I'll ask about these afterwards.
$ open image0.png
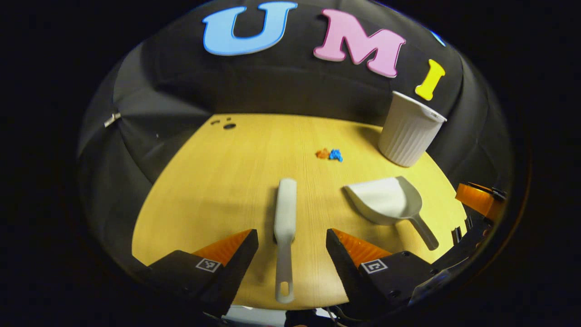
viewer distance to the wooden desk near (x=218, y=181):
31.8 cm
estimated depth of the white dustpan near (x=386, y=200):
30.4 cm
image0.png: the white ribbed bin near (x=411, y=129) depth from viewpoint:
30.7 cm
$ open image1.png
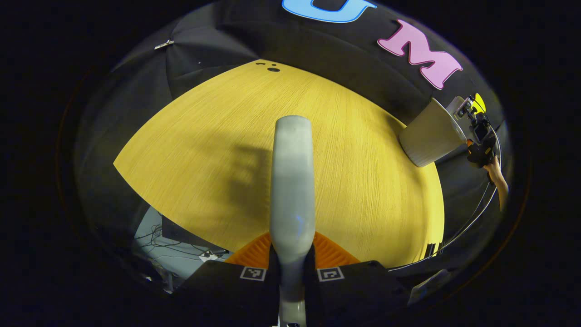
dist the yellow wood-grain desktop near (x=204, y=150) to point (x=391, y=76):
56.7 cm
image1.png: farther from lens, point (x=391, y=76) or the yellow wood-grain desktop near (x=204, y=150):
point (x=391, y=76)
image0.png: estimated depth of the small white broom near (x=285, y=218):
20.3 cm
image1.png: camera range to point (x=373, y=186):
25.2 cm
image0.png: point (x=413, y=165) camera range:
42.5 cm
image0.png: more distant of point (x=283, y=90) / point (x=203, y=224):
point (x=283, y=90)
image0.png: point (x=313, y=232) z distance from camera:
24.3 cm
